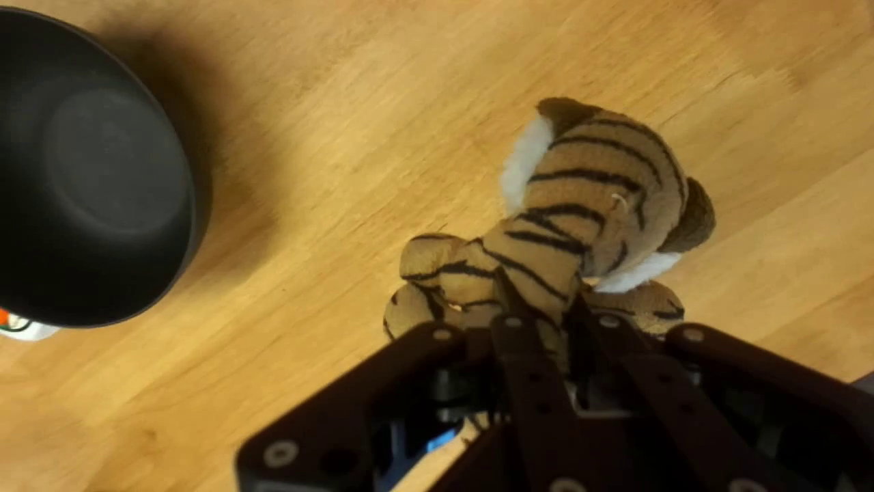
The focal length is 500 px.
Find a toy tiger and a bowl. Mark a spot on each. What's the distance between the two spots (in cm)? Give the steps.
Toy tiger: pixel (601, 184), depth ≈ 14.1 cm
Bowl: pixel (117, 160), depth ≈ 32.3 cm
Difference in the image plane ≈ 25.6 cm
Depth difference = 32.3 - 14.1 = 18.2 cm
Distance = √(difference in the image plane² + depth difference²) = √(25.6² + 18.2²) = 31.4 cm
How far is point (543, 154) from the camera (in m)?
0.16
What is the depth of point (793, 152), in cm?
30.2
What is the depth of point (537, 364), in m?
0.10
